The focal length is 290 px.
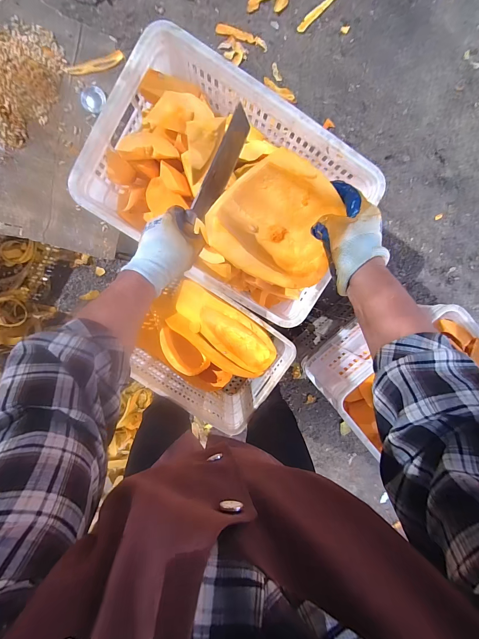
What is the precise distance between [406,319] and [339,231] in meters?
0.121

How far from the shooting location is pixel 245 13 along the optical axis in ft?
3.338

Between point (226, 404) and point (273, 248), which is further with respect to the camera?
point (226, 404)

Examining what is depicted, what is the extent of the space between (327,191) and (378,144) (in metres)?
0.991

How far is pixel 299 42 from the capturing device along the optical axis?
1042mm

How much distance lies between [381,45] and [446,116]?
0.356 meters

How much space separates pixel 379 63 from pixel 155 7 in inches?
32.76

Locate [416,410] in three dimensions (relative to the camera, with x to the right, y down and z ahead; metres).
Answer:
(0.160, 0.083, 0.260)

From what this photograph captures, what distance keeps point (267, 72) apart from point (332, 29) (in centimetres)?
27.0

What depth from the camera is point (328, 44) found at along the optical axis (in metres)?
1.049

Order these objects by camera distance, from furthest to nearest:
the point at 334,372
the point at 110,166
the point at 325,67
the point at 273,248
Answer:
the point at 325,67, the point at 334,372, the point at 110,166, the point at 273,248

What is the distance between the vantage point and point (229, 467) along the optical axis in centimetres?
27.1

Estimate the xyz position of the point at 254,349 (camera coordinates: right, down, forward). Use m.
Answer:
(0.051, 0.107, 1.009)

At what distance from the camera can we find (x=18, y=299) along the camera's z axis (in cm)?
108.4

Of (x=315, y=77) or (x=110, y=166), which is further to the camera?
(x=315, y=77)

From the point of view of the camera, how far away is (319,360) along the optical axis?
88.8 centimetres

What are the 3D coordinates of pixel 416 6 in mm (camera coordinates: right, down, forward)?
(646, -1142, 1051)

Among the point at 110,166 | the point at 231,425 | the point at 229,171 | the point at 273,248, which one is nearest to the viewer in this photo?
the point at 273,248

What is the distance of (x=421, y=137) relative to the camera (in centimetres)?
111.2

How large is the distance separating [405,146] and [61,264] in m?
1.415

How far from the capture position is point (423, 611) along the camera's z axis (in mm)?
155

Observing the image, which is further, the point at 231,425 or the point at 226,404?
the point at 226,404

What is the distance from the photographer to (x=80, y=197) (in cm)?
53.3
